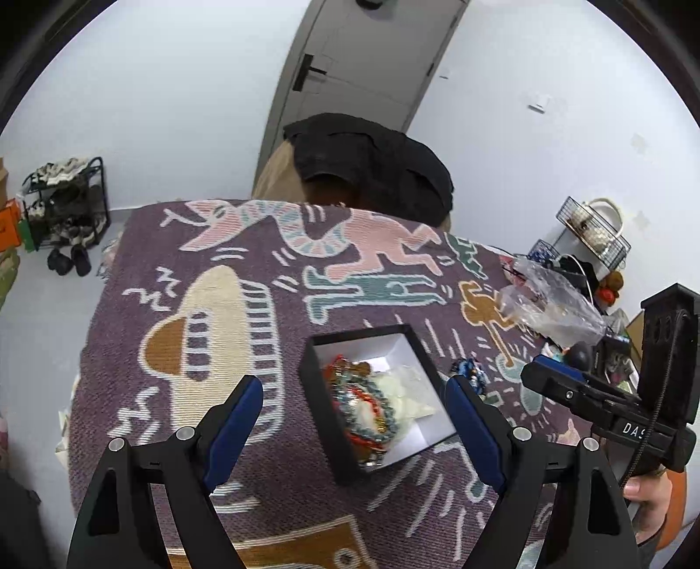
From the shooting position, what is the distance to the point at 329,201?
61.4cm

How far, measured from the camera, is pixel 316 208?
1.343ft

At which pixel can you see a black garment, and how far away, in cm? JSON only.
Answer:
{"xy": [372, 166], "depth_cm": 60.0}

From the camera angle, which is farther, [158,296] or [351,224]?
[351,224]

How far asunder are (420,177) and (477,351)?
477mm

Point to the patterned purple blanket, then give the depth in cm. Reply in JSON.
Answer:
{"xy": [210, 394], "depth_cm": 19.8}

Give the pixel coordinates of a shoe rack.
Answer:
[65, 205]

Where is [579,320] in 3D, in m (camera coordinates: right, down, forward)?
(0.470, 0.032, 0.411)

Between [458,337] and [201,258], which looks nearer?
[201,258]

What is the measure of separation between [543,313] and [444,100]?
1.442 m

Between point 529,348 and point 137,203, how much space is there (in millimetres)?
1972

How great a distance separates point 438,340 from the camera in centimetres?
34.3

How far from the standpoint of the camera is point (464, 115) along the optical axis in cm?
107.8

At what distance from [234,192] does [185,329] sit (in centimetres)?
154.2

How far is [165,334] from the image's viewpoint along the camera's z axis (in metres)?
0.215

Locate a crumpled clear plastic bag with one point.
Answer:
[547,306]

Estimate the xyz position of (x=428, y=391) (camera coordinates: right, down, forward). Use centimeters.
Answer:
(6.9, 7.9, 23.0)

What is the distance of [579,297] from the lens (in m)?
0.430

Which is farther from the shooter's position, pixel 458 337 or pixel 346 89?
pixel 346 89

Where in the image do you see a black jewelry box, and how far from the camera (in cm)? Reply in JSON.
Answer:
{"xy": [316, 394], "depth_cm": 20.4}

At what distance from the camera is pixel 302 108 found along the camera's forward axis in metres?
1.206

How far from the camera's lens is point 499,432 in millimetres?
74
